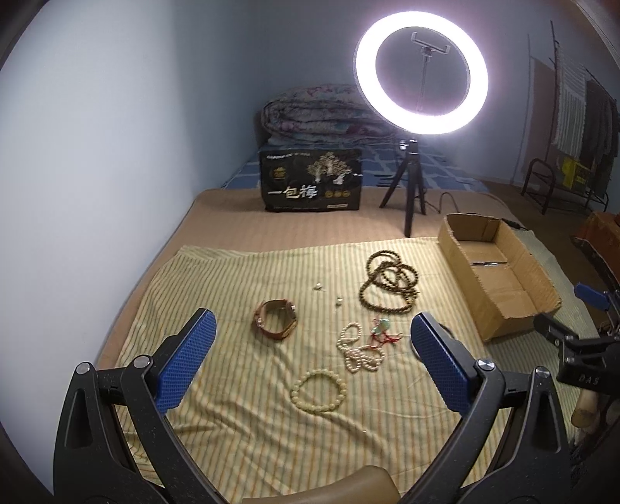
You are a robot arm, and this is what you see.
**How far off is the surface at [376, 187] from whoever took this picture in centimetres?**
67.1 cm

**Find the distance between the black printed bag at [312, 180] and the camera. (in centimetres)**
53.2 cm

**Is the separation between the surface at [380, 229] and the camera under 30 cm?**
no

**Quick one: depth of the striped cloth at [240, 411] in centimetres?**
21.7 cm

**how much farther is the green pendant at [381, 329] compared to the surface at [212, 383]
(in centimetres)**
5.9 cm

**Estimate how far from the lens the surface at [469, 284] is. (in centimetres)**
30.7 cm

